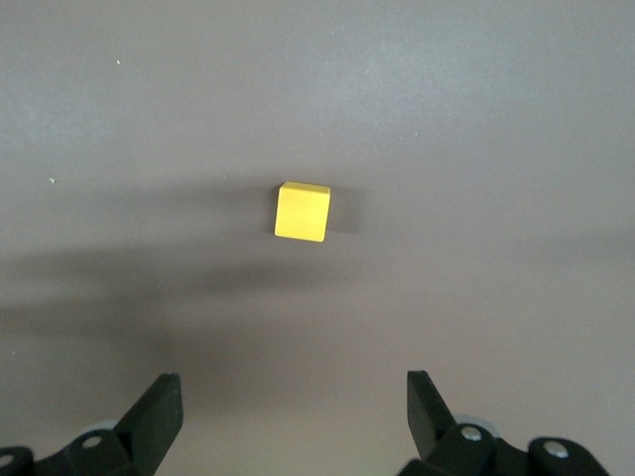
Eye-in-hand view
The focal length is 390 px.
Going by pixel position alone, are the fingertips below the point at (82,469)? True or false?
False
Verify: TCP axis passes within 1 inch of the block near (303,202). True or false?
False
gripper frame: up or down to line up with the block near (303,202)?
Up
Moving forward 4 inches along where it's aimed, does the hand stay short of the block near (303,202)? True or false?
True
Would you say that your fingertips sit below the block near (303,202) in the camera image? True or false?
True
